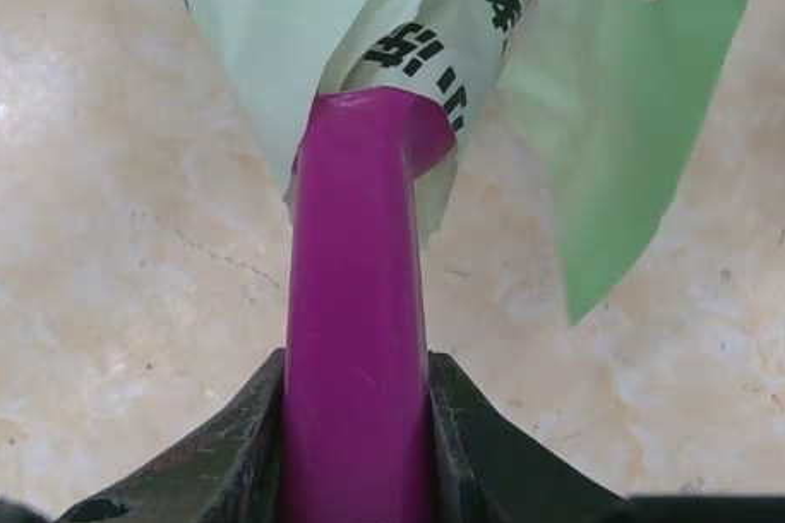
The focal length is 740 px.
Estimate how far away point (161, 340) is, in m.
0.310
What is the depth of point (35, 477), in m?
0.307
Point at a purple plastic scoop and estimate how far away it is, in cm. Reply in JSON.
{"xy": [376, 138], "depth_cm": 14.1}
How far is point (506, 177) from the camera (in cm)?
31.9
